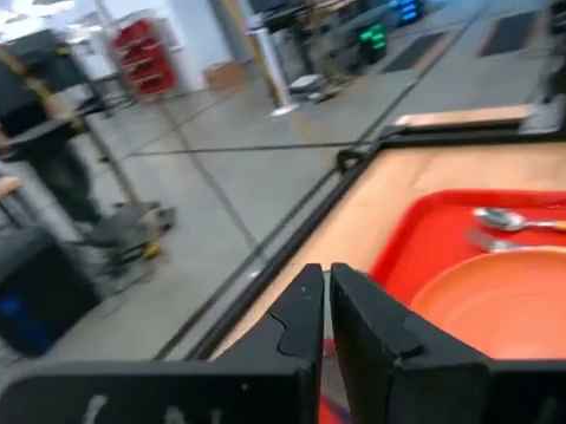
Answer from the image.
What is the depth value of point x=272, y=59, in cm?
Close to 445.9 cm.
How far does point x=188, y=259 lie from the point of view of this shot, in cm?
It's roughly 251.2 cm from the lens.
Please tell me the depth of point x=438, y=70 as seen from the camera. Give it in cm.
That's 401.4 cm.
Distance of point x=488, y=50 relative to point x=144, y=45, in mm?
Close to 4613 mm.
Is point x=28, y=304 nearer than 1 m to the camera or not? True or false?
False.
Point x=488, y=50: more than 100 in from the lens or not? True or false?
True.
